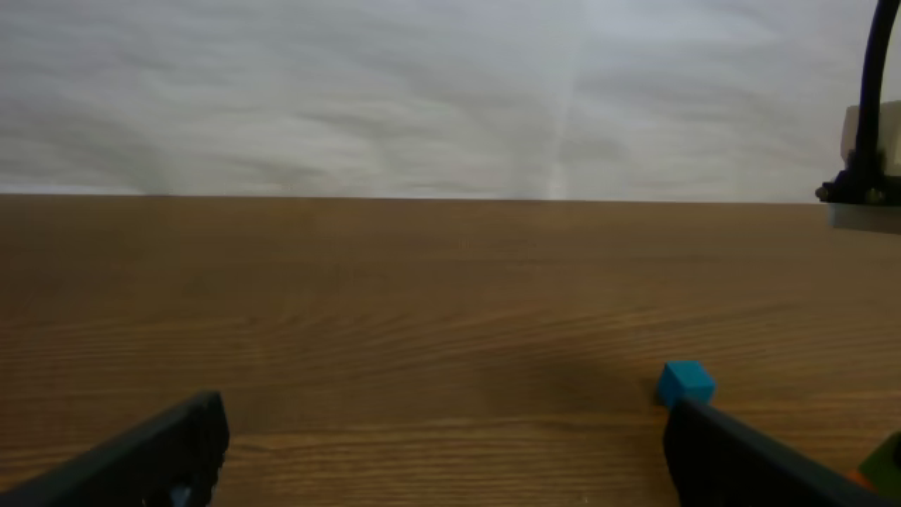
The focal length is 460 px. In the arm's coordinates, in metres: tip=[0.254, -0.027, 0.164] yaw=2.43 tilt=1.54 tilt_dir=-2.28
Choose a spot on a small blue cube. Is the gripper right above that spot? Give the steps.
Small blue cube: pixel (686, 382)
Where the gripper would land: below the picture
Offset right in the picture ≈ 0.174 m
Offset up in the picture ≈ 0.184 m
Picture right, in the arm's axes = (cos(yaw), sin(yaw)) = (cos(2.43), sin(2.43)) = (-0.757, 0.653)
Picture up, in the arm's axes = (-sin(yaw), cos(yaw)) = (-0.653, -0.757)
Move = offset right × picture right + offset up × picture up = 0.174 × (-0.757, 0.653) + 0.184 × (-0.653, -0.757) = (-0.252, -0.026) m
New position = tip + move = (0.254, -0.027) + (-0.252, -0.026) = (0.002, -0.053) m
Distance to move = √((-0.252)² + (-0.026)²) = 0.253 m
Lined up (within 0.02 m)? 0.253 ≥ 0.02, so no
